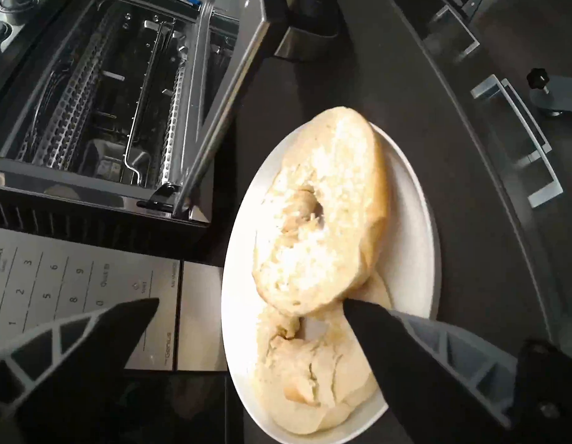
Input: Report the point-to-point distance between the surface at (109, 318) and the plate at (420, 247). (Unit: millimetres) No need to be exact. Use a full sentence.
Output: Taking depth into account, the surface at (109, 318) and the plate at (420, 247) are 112 millimetres apart.
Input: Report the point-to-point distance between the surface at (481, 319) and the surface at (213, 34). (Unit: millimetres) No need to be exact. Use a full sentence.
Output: Taking depth into account, the surface at (481, 319) and the surface at (213, 34) are 481 millimetres apart.
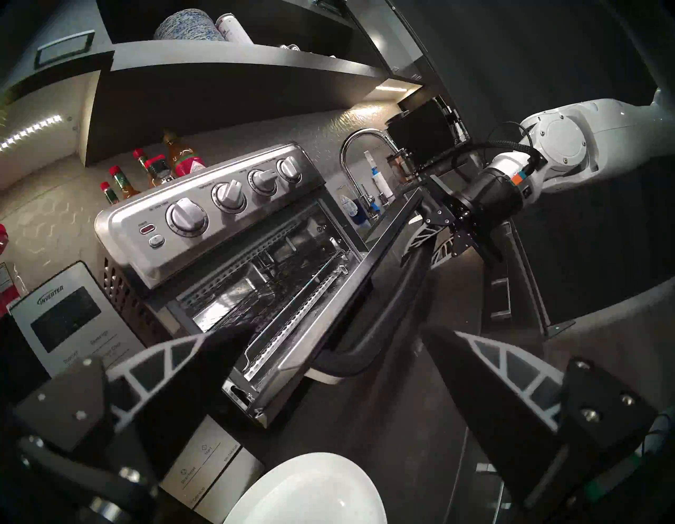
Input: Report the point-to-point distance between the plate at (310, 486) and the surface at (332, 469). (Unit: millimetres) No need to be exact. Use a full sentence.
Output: Taking depth into account, the plate at (310, 486) and the surface at (332, 469) are 38 millimetres apart.
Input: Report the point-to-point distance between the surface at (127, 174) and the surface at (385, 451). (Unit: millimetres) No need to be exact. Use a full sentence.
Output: Taking depth into account, the surface at (127, 174) and the surface at (385, 451) are 779 millimetres apart.
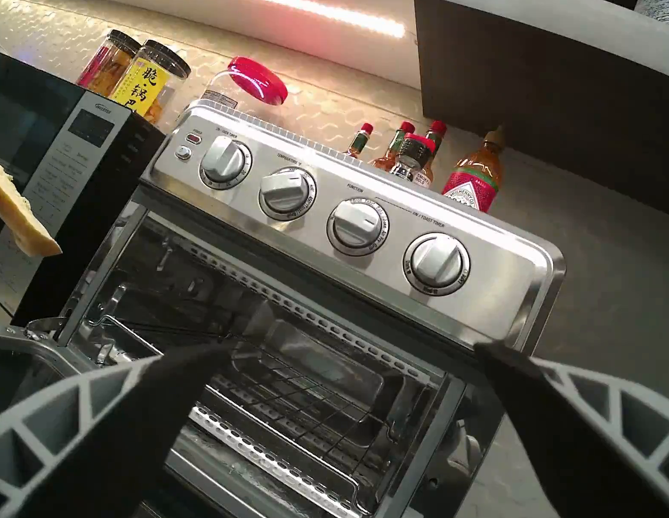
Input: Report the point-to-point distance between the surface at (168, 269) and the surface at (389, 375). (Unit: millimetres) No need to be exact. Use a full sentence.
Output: Taking depth into account, the surface at (168, 269) and the surface at (389, 375) are 232 millimetres apart.
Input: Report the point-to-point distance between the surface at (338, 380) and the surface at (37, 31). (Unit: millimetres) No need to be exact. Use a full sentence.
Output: Taking depth into account, the surface at (338, 380) and the surface at (37, 31) are 1403 millimetres apart.
